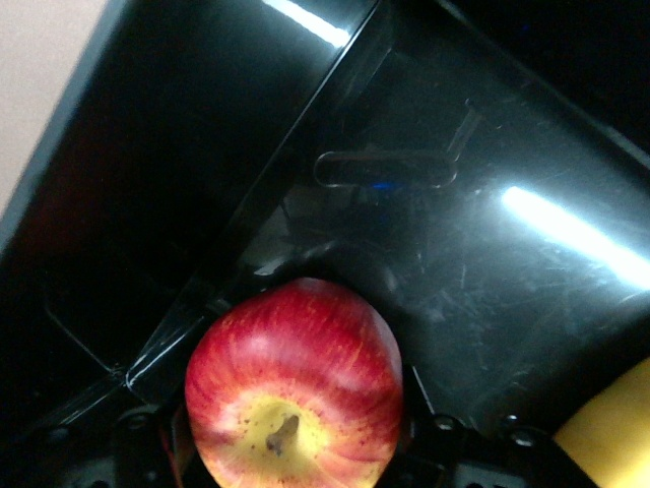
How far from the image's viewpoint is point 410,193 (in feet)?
0.507

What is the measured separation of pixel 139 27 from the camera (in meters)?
0.066

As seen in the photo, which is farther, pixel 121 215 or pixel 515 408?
pixel 515 408

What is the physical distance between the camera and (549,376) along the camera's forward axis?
6.27 inches

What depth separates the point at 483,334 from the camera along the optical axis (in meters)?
0.161

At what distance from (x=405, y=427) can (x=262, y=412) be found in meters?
0.046

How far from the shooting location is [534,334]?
157 millimetres

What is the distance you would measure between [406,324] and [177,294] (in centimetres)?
10.1

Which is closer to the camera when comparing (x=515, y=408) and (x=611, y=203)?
(x=611, y=203)

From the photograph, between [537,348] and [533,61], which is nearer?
[533,61]

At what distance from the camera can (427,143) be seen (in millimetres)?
150

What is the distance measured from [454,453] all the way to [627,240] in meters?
0.106

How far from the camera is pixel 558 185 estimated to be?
0.476ft

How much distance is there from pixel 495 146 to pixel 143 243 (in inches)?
4.98

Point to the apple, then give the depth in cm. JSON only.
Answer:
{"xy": [295, 385], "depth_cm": 10.8}

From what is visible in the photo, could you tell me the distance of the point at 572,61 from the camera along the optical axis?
12.7cm

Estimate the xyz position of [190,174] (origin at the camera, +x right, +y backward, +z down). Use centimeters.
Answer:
(-4.0, -11.4, -2.2)

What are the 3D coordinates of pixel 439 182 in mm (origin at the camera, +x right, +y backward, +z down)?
(43, -152, -25)
